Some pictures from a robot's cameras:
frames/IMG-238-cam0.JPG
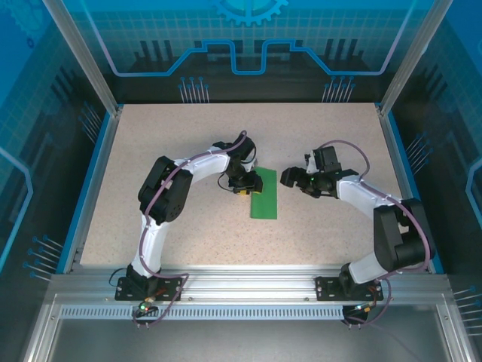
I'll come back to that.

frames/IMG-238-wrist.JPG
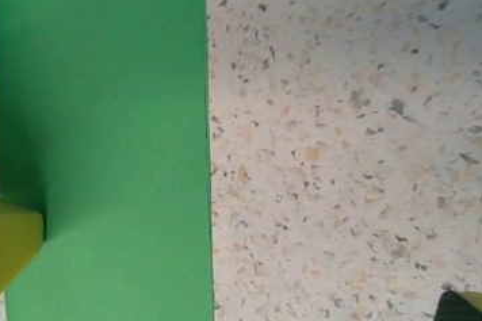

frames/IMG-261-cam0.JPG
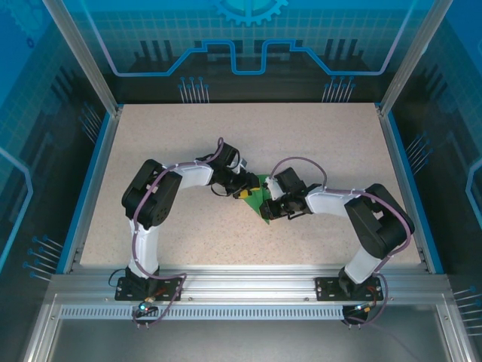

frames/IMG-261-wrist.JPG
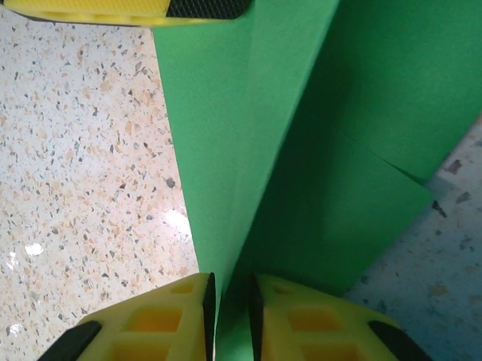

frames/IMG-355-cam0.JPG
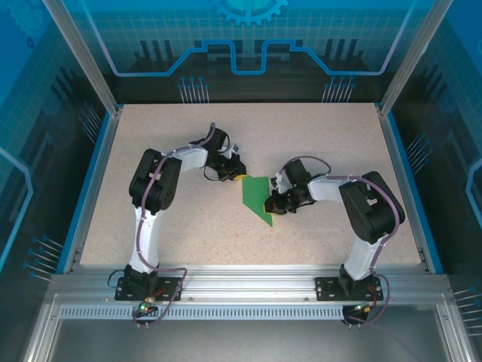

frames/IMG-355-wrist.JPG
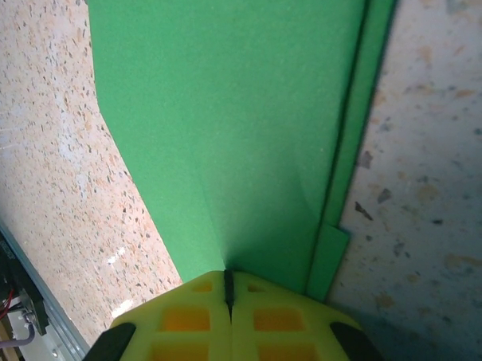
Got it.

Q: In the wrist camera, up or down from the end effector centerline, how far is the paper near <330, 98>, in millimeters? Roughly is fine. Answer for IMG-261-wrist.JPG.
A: 55 up
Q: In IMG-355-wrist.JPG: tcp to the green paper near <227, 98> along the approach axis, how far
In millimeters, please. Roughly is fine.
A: 5
